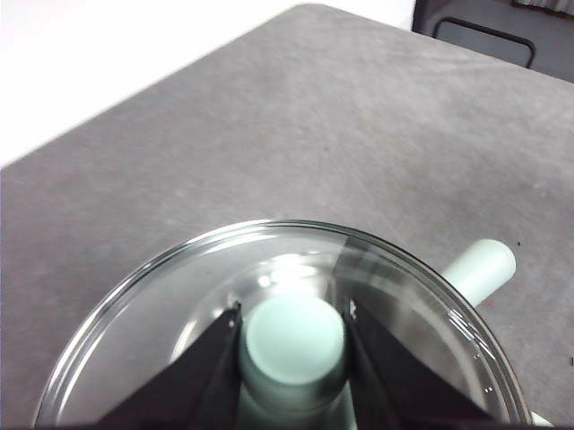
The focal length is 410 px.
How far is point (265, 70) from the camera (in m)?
0.64
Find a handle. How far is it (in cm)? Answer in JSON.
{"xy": [481, 268], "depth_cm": 26.5}
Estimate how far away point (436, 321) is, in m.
0.16
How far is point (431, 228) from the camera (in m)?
0.44
